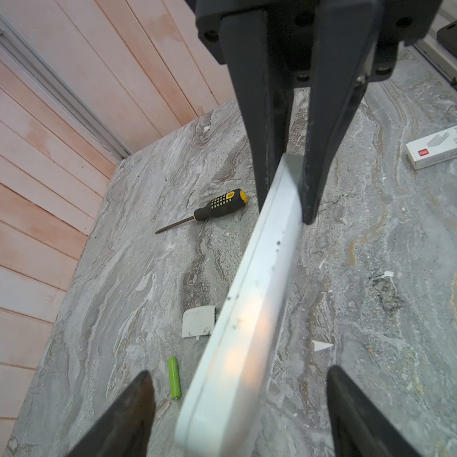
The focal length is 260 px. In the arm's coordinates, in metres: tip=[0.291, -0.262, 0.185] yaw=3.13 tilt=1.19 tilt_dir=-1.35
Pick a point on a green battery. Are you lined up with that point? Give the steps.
Green battery: at (171, 360)
Going straight down, the gripper lands at: (340, 418)
Error right in the picture ~ -0.181 m
Error up in the picture ~ 0.062 m
Picture right, in the arm's axes = (cos(yaw), sin(yaw)) = (cos(3.13), sin(3.13)) = (-1.000, 0.012)
Picture up, in the arm's axes = (-sin(yaw), cos(yaw)) = (-0.012, -1.000)
Move = error right * picture right + error up * picture up = -0.181 * (-1.000, 0.012) + 0.062 * (-0.012, -1.000) = (0.180, -0.064) m
Target = tip + move = (0.291, -0.262) + (0.180, -0.064) = (0.471, -0.326) m
Distance to move = sqrt(0.180**2 + (-0.064)**2) = 0.191 m
Lined up (within 0.02 m)? 0.191 >= 0.02, so no
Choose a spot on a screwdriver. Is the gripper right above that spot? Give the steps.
Screwdriver: at (227, 202)
Going straight down, the gripper lands at: (340, 418)
Error right in the picture ~ -0.096 m
Error up in the picture ~ 0.256 m
Picture right, in the arm's axes = (cos(yaw), sin(yaw)) = (cos(3.13), sin(3.13)) = (-1.000, 0.012)
Picture up, in the arm's axes = (-sin(yaw), cos(yaw)) = (-0.012, -1.000)
Move = error right * picture right + error up * picture up = -0.096 * (-1.000, 0.012) + 0.256 * (-0.012, -1.000) = (0.093, -0.257) m
Target = tip + move = (0.291, -0.262) + (0.093, -0.257) = (0.384, -0.519) m
Distance to move = sqrt(0.093**2 + (-0.257)**2) = 0.273 m
Lined up (within 0.02 m)? 0.273 >= 0.02, so no
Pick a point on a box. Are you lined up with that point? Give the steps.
Box: at (451, 143)
Going straight down, the gripper lands at: (340, 418)
Error right in the picture ~ 0.174 m
Error up in the picture ~ 0.223 m
Picture right, in the arm's axes = (cos(yaw), sin(yaw)) = (cos(3.13), sin(3.13)) = (-1.000, 0.012)
Picture up, in the arm's axes = (-sin(yaw), cos(yaw)) = (-0.012, -1.000)
Move = error right * picture right + error up * picture up = 0.174 * (-1.000, 0.012) + 0.223 * (-0.012, -1.000) = (-0.177, -0.221) m
Target = tip + move = (0.291, -0.262) + (-0.177, -0.221) = (0.114, -0.483) m
Distance to move = sqrt((-0.177)**2 + (-0.221)**2) = 0.283 m
Lined up (within 0.02 m)? 0.283 >= 0.02, so no
